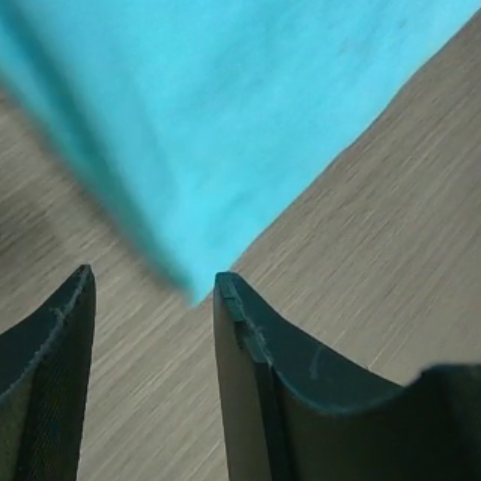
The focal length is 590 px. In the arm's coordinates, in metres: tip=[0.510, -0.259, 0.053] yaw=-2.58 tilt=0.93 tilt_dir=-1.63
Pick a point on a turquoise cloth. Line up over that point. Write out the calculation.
Turquoise cloth: at (205, 12)
Going straight down, the gripper lands at: (87, 253)
Offset right in the image ≈ 0.041 m
Offset up in the image ≈ 0.072 m
Image right, in the arm's axes = (cos(yaw), sin(yaw)) = (cos(-2.58), sin(-2.58)) = (-0.846, -0.533)
Image up, in the arm's axes = (-sin(yaw), cos(yaw)) = (0.533, -0.846)
Move = offset right × image right + offset up × image up = 0.041 × (-0.846, -0.533) + 0.072 × (0.533, -0.846) = (0.004, -0.083) m
Target = tip + move = (0.510, -0.259) + (0.004, -0.083) = (0.514, -0.342) m
Length of the move = √(0.004² + (-0.083)²) = 0.083 m
Lined up before the move (within 0.02 m)? 0.083 ≥ 0.02, so no
